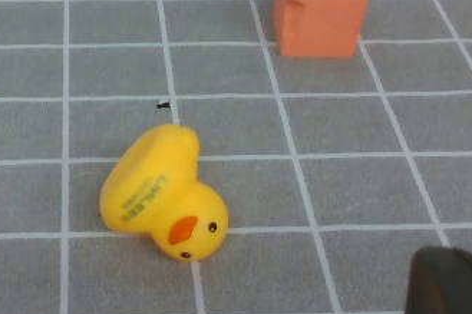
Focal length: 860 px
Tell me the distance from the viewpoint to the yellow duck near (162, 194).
30.8 cm.
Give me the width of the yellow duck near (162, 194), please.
Around 4.7 cm, I'd say.
